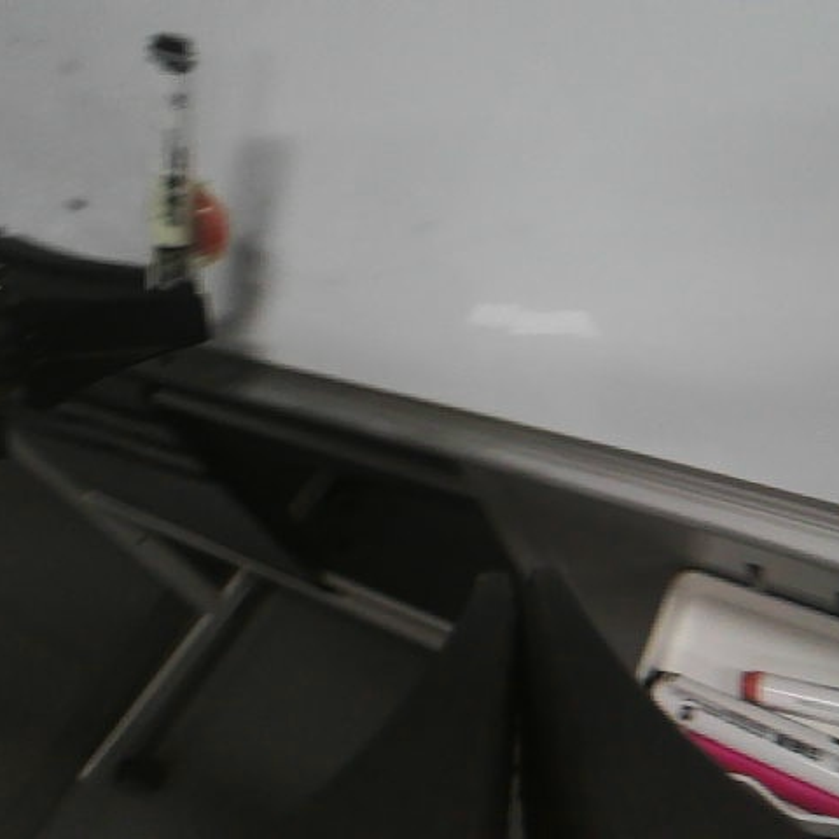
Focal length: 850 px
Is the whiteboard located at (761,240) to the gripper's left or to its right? right
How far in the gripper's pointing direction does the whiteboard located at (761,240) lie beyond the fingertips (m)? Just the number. 0.165
